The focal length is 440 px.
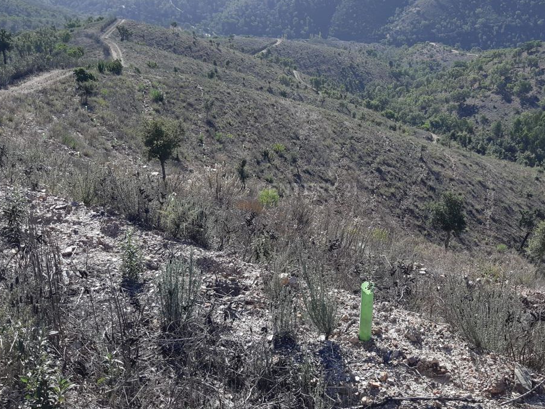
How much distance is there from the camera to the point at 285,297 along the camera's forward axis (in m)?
4.30

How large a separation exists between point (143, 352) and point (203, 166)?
55.9ft

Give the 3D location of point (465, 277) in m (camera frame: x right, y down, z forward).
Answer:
(2.92, 1.10, 6.38)

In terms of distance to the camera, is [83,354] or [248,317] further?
[248,317]

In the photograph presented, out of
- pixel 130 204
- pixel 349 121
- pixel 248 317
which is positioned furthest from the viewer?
pixel 349 121

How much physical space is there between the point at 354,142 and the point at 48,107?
19462 millimetres

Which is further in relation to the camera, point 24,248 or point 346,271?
point 346,271

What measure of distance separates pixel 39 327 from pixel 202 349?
1.26 metres

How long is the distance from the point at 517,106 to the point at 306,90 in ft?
120

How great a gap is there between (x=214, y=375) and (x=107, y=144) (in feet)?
53.3

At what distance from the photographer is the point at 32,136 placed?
14.7 m

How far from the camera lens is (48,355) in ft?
11.0

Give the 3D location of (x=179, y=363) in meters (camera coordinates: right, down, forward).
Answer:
(-0.73, 1.27, 3.60)

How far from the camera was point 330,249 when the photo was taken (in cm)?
613

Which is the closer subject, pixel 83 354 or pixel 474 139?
pixel 83 354

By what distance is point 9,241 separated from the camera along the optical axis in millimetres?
5126

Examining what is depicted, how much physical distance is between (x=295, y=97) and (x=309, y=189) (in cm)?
2591

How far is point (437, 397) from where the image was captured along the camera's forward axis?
327cm

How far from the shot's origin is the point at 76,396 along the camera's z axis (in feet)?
10.6

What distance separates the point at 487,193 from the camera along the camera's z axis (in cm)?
3052

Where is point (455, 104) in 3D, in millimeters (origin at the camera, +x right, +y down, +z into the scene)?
(30490, -16678, 69431)

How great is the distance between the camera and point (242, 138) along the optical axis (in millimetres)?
26845

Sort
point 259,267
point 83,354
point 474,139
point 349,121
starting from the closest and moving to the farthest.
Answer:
point 83,354 < point 259,267 < point 349,121 < point 474,139
